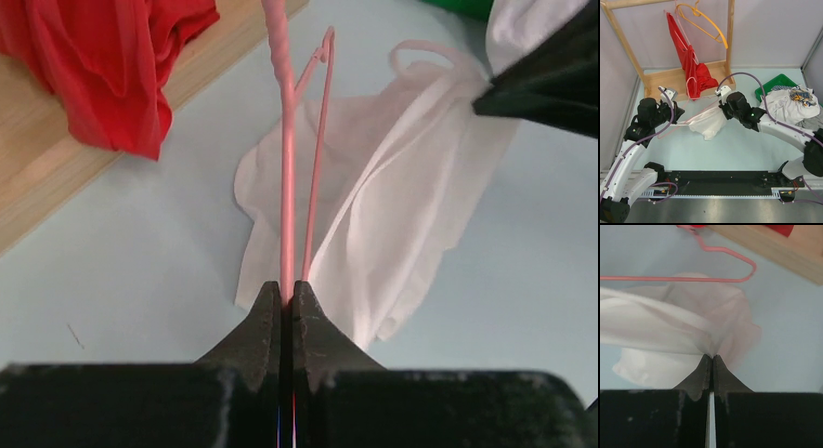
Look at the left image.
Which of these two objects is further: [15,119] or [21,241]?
[15,119]

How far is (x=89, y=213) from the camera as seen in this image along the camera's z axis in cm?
38.3

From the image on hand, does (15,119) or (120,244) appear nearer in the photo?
(120,244)

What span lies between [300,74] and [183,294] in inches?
10.54

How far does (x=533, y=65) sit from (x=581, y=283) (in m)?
0.290

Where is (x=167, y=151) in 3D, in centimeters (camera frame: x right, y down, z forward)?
(-12.9, -7.2, 41.6)

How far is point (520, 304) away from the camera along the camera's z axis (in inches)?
16.00

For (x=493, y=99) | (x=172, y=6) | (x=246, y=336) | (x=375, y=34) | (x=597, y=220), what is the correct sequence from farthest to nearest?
(x=375, y=34) → (x=597, y=220) → (x=172, y=6) → (x=493, y=99) → (x=246, y=336)

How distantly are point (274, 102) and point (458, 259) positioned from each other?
0.248m

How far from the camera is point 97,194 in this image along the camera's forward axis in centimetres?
39.0

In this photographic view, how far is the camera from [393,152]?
259 mm

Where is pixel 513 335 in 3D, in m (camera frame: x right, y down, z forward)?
(0.201, 0.105, 0.395)

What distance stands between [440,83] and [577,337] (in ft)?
0.989

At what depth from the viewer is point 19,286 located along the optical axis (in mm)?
352

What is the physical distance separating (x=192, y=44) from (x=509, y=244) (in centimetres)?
36.7

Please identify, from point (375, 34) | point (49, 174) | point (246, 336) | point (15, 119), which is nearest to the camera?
point (246, 336)

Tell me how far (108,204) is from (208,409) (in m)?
0.396

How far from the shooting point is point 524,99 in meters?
0.244

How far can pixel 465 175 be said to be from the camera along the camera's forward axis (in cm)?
27.9

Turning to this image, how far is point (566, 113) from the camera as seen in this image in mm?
245

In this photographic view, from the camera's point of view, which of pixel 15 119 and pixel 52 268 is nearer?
pixel 52 268

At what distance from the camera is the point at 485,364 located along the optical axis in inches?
15.00

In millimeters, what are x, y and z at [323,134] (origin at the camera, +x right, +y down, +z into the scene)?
(24, -89, 426)
